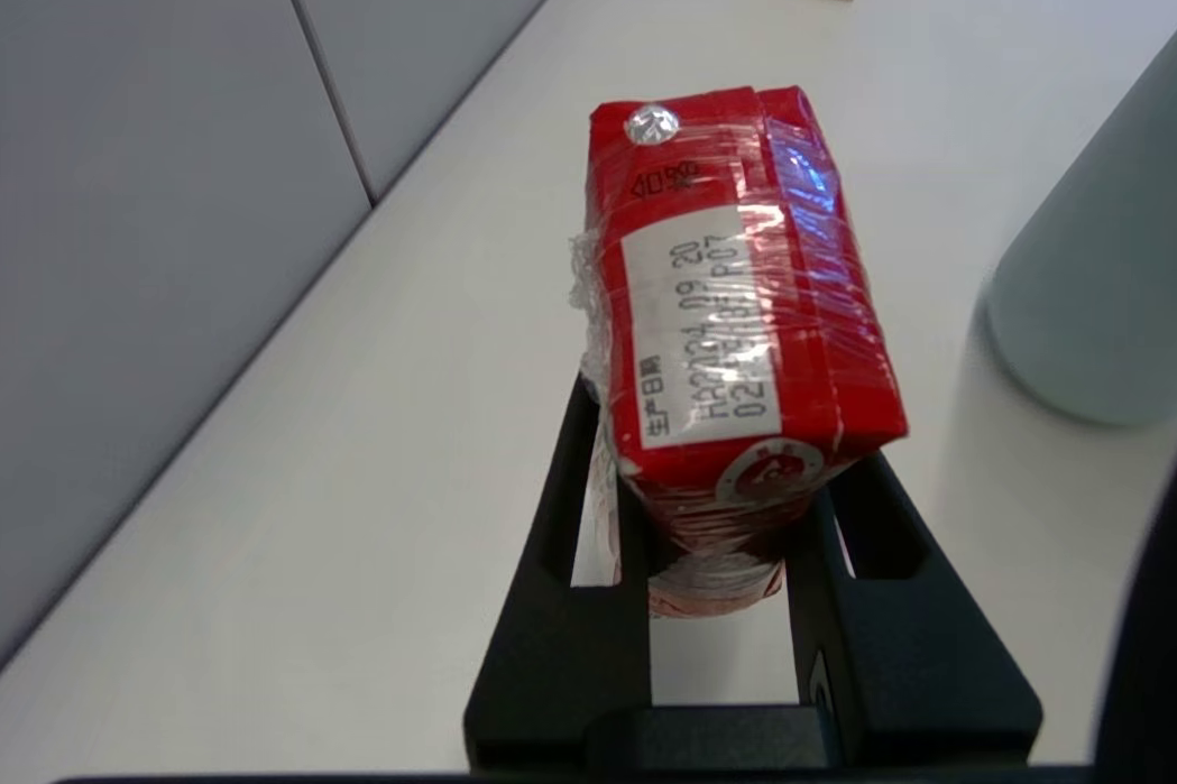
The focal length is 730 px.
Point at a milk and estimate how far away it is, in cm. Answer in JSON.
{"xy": [737, 314], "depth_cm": 9.6}
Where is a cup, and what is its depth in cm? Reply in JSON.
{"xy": [1147, 234], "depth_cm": 15.7}
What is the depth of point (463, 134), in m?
0.260
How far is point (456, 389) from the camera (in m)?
0.212
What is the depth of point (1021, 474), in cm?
20.9
